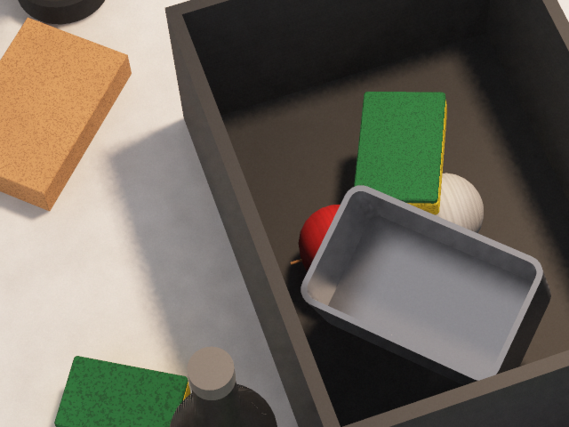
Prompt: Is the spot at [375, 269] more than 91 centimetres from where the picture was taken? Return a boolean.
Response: True

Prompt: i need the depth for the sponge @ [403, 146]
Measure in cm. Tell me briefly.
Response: The scene depth at the sponge @ [403, 146] is 137 centimetres.

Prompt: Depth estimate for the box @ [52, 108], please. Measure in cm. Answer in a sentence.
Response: Along the camera's viewing axis, the box @ [52, 108] is 147 centimetres out.

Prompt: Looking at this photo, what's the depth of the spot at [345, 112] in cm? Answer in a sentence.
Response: In this image, the depth of the spot at [345, 112] is roughly 149 centimetres.

